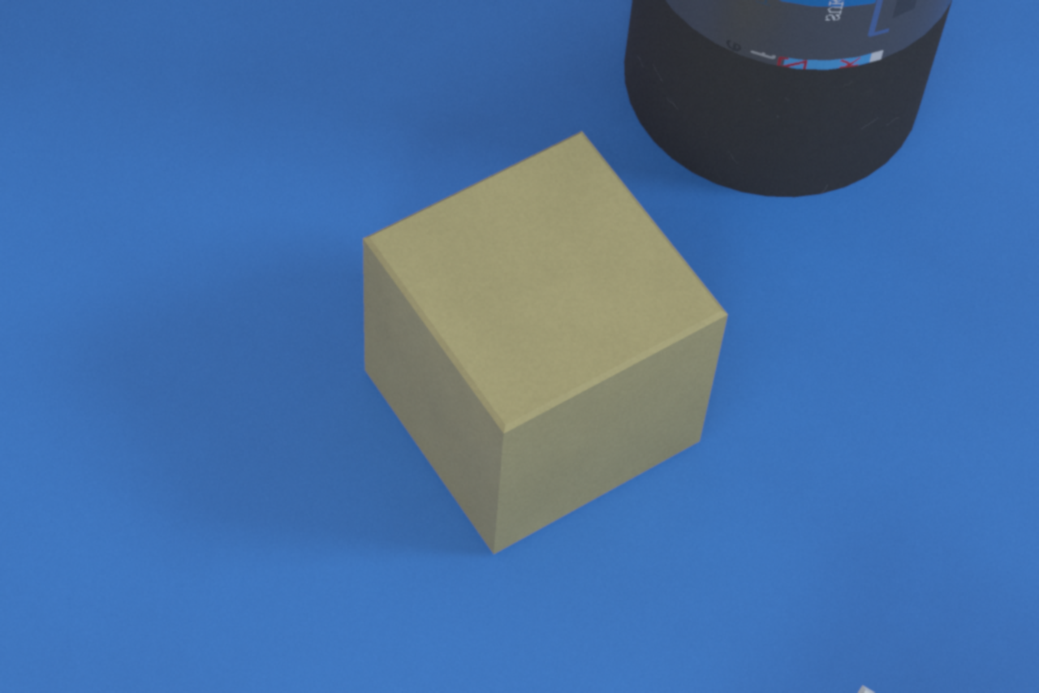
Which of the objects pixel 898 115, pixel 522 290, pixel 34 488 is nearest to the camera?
pixel 522 290

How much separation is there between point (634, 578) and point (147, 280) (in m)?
0.108

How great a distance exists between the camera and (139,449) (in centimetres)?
43.6

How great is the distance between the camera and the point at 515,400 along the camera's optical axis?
393 millimetres

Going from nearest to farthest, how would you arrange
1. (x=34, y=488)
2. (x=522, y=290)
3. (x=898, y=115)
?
(x=522, y=290) → (x=34, y=488) → (x=898, y=115)

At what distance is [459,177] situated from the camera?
471 mm

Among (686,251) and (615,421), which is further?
(686,251)

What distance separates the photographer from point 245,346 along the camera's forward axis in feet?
1.471

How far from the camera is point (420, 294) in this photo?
0.403 metres

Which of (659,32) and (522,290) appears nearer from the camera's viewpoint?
(522,290)

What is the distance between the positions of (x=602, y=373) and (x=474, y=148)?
0.092 metres

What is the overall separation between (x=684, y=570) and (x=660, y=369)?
42mm

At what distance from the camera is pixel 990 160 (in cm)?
47.9

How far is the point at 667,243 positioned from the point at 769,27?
4.8cm

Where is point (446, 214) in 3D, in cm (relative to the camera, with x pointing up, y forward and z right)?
(2.2, 41.2, -1.2)

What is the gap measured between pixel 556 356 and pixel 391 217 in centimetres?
7.8

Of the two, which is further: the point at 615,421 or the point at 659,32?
the point at 659,32

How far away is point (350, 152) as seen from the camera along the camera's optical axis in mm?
473

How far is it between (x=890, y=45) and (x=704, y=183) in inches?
2.04

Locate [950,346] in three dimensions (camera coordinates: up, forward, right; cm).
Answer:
(0.0, 45.6, 8.1)

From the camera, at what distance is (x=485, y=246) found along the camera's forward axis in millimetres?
409

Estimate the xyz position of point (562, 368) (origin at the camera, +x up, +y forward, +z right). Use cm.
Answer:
(-0.4, 39.7, 0.7)

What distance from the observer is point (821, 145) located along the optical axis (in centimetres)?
45.9
